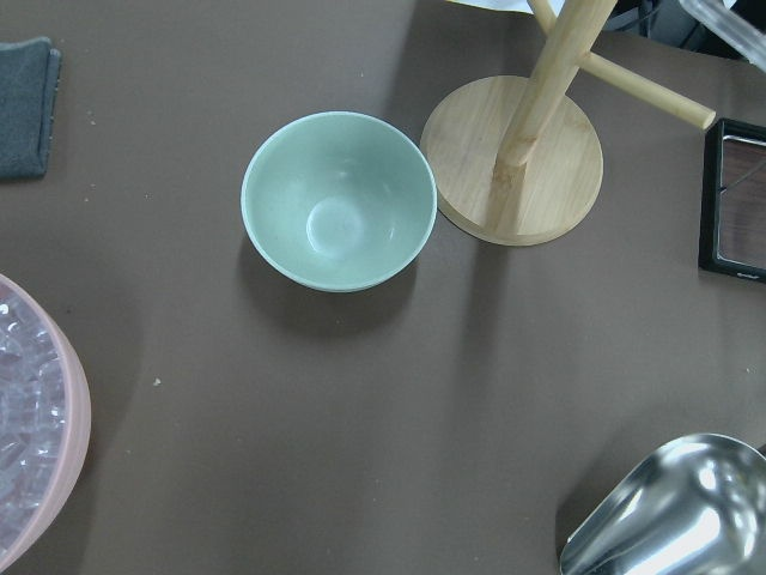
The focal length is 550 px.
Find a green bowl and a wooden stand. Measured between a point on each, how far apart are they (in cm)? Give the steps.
Green bowl: pixel (339, 188), depth ≈ 43.0 cm
Wooden stand: pixel (511, 149), depth ≈ 42.1 cm
Gap in the image plane ≈ 13.5 cm
Depth gap = 43.0 − 42.1 = 0.9 cm
Total distance = √(gap in the image plane² + depth gap²) = √(13.5² + 0.9²) = 13.5 cm
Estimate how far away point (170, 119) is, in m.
0.454
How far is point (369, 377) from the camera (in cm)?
40.2
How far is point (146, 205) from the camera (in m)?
0.432
